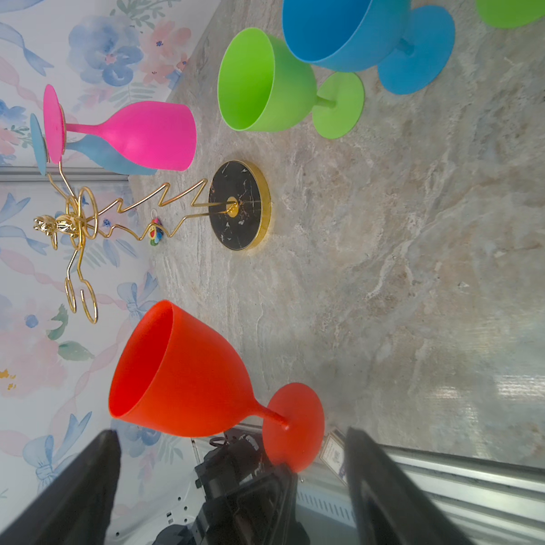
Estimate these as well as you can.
Question: Which direction should the gripper move sideways to line up with the green cup at (261, 63)?
Answer: Right.

Question: On which side of the blue cup at (383, 42) do the gripper's jaws appear in the photo, left or right?
Answer: Left.

Question: Retreating from the blue cup at (383, 42): gripper down or up in the image?
Answer: Down.

